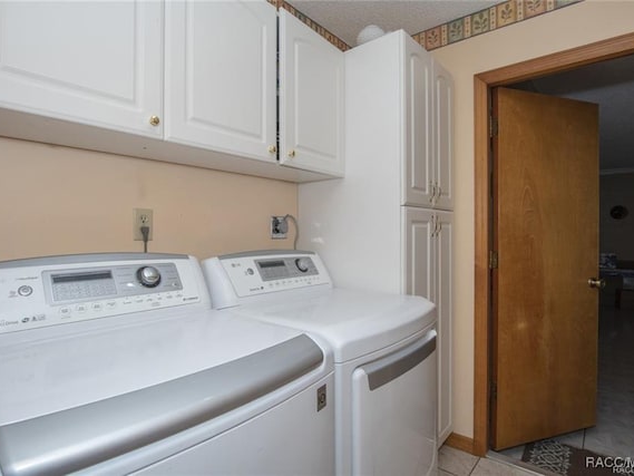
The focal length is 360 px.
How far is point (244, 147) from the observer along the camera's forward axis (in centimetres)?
128

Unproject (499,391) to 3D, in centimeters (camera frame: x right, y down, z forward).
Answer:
(101, 85, 199)

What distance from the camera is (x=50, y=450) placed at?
1.42 ft

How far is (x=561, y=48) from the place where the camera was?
175 centimetres

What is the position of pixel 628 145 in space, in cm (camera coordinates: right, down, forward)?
(410, -122, 474)

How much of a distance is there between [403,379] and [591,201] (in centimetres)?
192

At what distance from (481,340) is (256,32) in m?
1.85

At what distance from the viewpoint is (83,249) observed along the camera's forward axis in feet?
3.82

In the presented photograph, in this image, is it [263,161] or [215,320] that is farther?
[263,161]

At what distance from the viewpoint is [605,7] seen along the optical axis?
1.64m

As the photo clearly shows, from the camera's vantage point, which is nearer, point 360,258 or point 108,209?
point 108,209

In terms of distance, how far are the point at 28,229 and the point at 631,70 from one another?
140 inches

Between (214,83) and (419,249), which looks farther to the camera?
(419,249)

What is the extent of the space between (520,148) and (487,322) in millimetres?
985

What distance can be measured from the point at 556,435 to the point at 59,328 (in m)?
2.55

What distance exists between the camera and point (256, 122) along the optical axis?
1.32 metres

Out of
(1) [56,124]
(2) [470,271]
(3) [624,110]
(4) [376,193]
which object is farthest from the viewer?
(3) [624,110]

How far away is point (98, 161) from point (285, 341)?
920mm

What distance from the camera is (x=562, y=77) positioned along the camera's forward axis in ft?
8.27

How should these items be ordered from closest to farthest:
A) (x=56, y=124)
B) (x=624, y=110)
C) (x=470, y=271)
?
(x=56, y=124), (x=470, y=271), (x=624, y=110)

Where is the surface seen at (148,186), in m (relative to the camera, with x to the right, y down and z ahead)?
(-0.63, -0.19, 1.33)

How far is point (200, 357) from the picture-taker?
28.3 inches

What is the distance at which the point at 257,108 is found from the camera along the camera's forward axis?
1.32 metres
